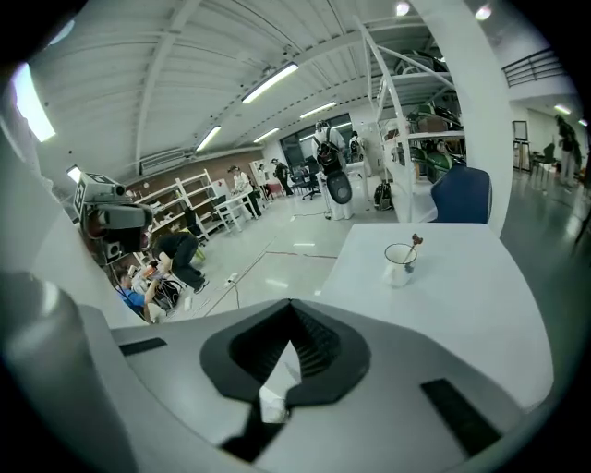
### Please report the distance between the lens and the cup at (399, 264). In centimeters, please. Format: JSON
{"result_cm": 26.8}

### Please report the distance between the lens and the surface at (361, 244). In centimeters, please. Format: JSON
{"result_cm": 51.4}

### Please report the distance between the lens and the surface at (378, 291). In centimeters, please. Format: JSON
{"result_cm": 32.6}

### Please report the distance between the lens and the surface at (333, 169). In centimeters, please. Format: JSON
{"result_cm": 186.0}

